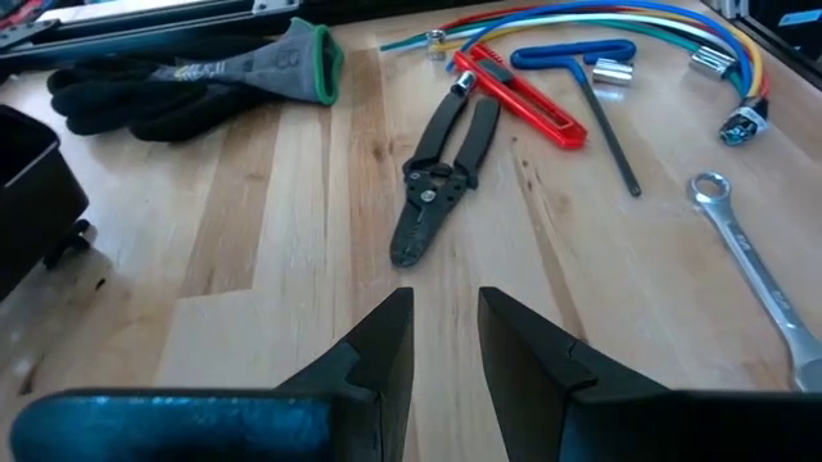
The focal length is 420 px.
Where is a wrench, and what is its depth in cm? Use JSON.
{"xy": [709, 191], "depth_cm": 24.5}
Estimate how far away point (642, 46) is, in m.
0.356
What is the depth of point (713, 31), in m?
0.339
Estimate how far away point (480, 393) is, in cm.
19.1
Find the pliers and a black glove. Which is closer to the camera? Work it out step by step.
Pliers: pixel (438, 181), depth ≈ 27.3 cm
Black glove: pixel (109, 98), depth ≈ 33.3 cm
Depths: 27.3 < 33.3
Closer: pliers
